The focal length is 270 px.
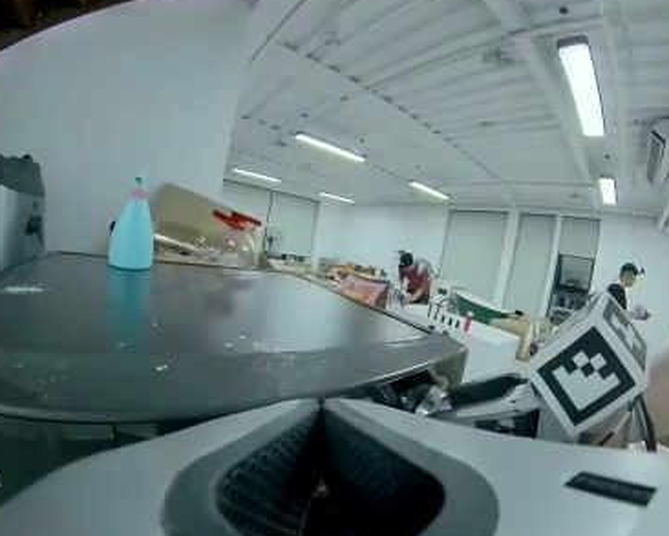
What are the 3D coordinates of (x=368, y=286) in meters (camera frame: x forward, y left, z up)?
(3.426, -0.422, -0.229)

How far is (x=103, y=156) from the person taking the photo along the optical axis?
105.0 cm

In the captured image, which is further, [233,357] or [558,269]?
[558,269]

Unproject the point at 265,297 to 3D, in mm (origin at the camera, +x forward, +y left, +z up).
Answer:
(437, 111, -48)

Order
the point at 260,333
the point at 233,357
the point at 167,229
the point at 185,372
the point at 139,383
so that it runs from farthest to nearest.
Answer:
the point at 167,229, the point at 260,333, the point at 233,357, the point at 185,372, the point at 139,383

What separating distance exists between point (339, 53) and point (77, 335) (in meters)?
2.740

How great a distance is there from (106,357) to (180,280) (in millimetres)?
294

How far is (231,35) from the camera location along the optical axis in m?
1.313

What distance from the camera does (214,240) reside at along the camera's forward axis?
3.000ft

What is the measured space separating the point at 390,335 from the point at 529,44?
2.066 meters

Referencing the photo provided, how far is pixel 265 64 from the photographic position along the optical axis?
2110mm

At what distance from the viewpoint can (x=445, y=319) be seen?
3.149m

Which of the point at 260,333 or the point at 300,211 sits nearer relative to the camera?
the point at 260,333

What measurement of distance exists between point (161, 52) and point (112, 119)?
1.491 feet

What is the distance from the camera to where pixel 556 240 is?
4.205 m

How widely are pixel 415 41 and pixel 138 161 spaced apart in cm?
212.6

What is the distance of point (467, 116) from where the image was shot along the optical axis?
2.689 meters

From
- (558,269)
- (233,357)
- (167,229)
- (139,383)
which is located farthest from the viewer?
(558,269)

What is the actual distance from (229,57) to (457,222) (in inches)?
181.11

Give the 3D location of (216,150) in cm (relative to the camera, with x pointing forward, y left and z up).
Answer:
(159.3, 74.6, 75.0)

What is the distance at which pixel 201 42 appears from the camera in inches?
47.60

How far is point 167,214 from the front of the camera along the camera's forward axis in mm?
1187

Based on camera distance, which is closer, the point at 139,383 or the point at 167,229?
the point at 139,383
